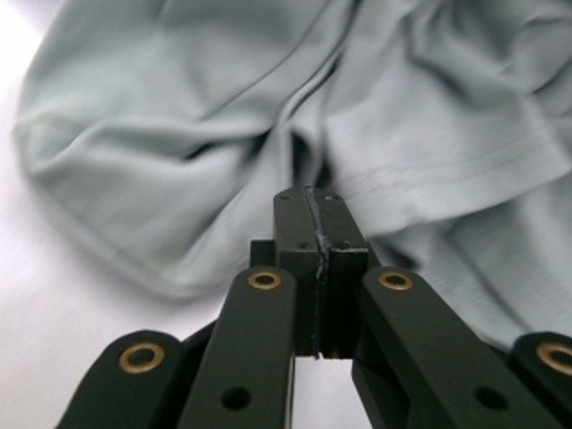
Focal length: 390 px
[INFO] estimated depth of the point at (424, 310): 6.8 centimeters
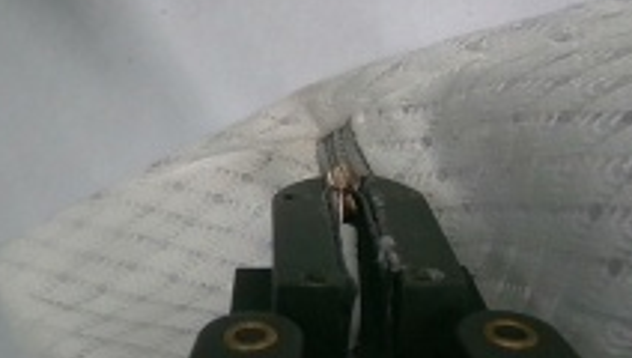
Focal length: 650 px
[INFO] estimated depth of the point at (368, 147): 10.5 centimeters
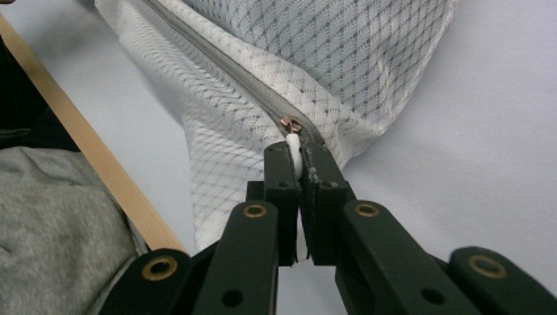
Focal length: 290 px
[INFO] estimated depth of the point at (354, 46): 13.6 centimeters
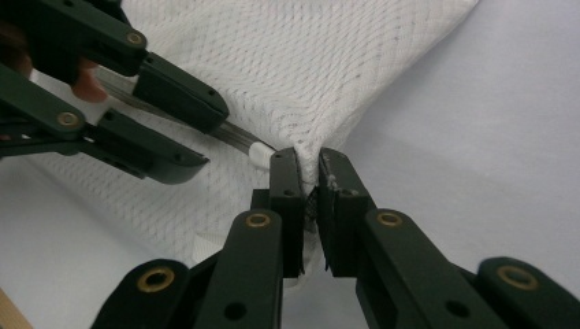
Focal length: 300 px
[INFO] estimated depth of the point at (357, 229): 7.6 centimeters
